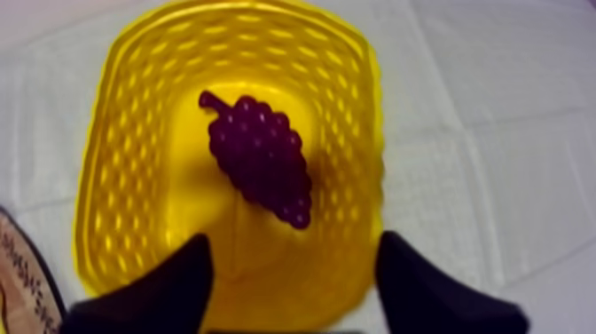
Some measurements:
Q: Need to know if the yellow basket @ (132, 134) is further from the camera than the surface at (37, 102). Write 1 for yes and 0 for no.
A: 0
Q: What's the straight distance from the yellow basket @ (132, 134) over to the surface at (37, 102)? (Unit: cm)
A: Approx. 17.8 cm.
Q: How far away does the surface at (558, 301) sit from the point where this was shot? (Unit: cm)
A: Approx. 28.2 cm.
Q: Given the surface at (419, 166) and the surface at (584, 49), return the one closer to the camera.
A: The surface at (419, 166).
